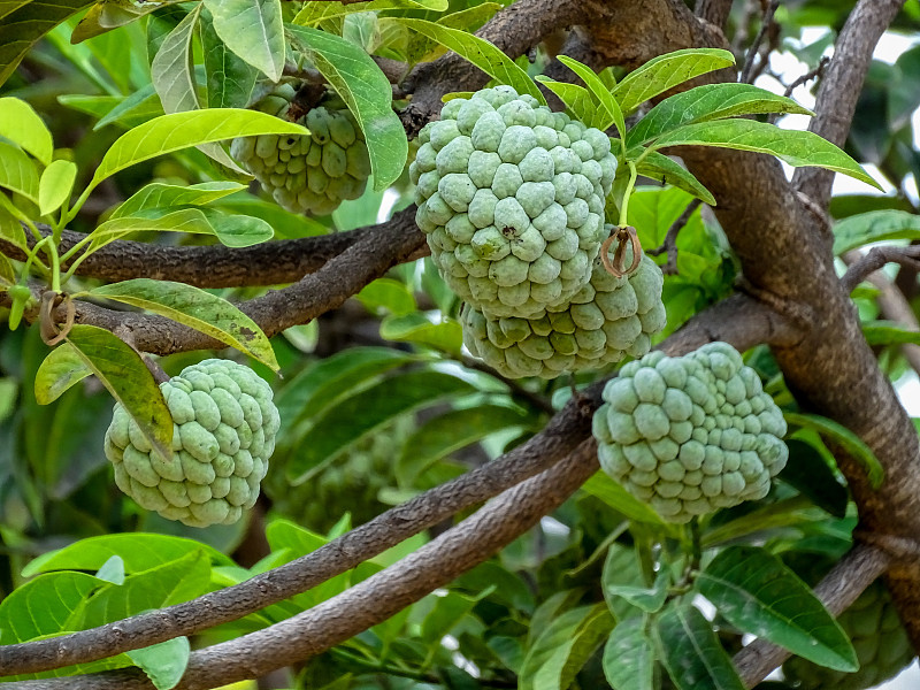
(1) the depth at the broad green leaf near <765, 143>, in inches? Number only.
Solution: 25.1
